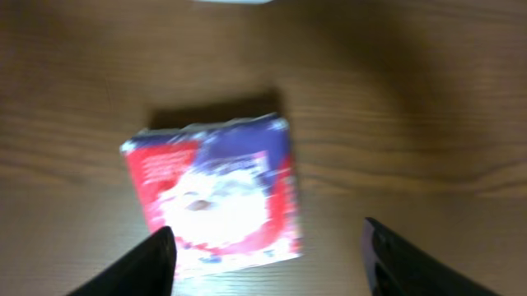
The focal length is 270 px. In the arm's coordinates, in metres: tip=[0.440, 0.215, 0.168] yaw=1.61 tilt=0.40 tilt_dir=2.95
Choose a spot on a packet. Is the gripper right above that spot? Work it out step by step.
Packet: at (212, 177)
Spot straight below the gripper: (247, 186)
Offset right in the picture ≈ -0.027 m
Offset up in the picture ≈ 0.008 m
Picture right, in the arm's axes = (cos(yaw), sin(yaw)) = (cos(1.61), sin(1.61)) = (-0.039, 0.999)
Picture up, in the arm's axes = (-sin(yaw), cos(yaw)) = (-0.999, -0.039)
Move = offset right × picture right + offset up × picture up = -0.027 × (-0.039, 0.999) + 0.008 × (-0.999, -0.039) = (-0.007, -0.027) m
Goal = tip + move = (0.440, 0.215) + (-0.007, -0.027) = (0.433, 0.188) m
Distance to move = √((-0.007)² + (-0.027)²) = 0.028 m
Lined up (within 0.02 m)? 0.028 ≥ 0.02, so no
